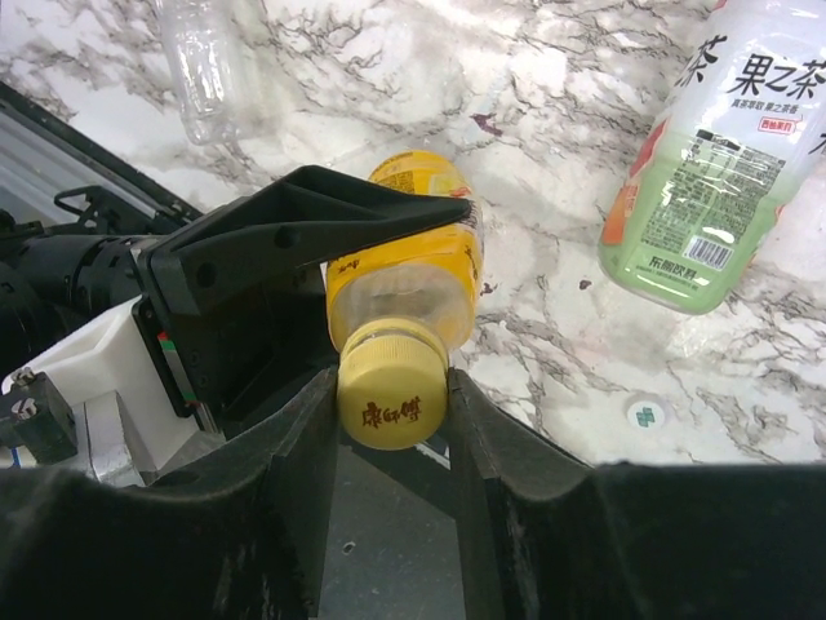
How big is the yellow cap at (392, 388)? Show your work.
Actual size ≈ 3.5 cm
Endpoints: (392, 318), (392, 448)
Size in the image = 448 - 318 = 130 px
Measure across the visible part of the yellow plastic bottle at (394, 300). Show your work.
Actual size ≈ 5.4 cm
Endpoints: (327, 300), (475, 300)
Size in the image = 475 - 327 = 148 px
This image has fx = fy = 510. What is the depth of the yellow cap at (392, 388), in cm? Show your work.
Distance from the camera = focal length · actual size / size in the image = 510 · 3.5 / 130 = 13.7 cm
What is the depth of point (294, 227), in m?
0.183
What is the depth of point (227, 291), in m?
0.170
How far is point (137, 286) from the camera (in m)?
0.197
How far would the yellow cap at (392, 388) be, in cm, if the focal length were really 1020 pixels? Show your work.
Distance from the camera = focal length · actual size / size in the image = 1020 · 3.5 / 130 = 27.5 cm
